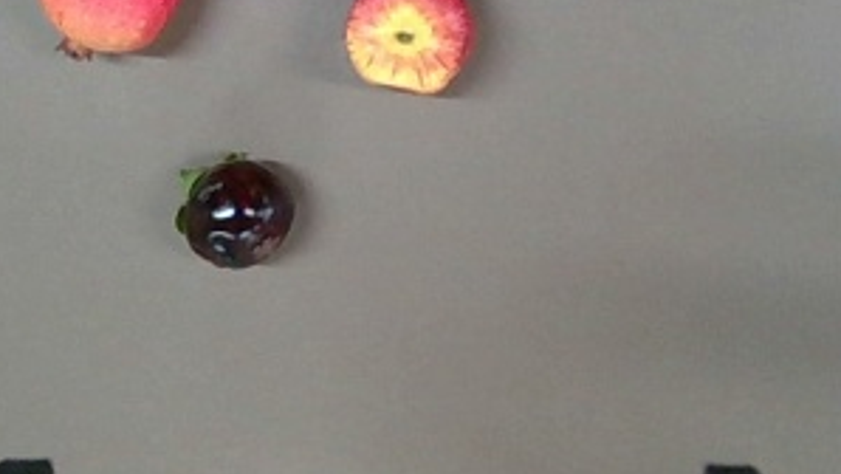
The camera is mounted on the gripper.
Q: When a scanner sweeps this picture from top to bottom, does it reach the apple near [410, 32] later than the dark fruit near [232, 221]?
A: no
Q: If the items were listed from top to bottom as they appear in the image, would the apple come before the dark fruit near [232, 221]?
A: yes
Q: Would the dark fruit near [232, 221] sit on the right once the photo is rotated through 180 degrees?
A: yes
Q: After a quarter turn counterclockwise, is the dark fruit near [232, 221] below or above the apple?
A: below
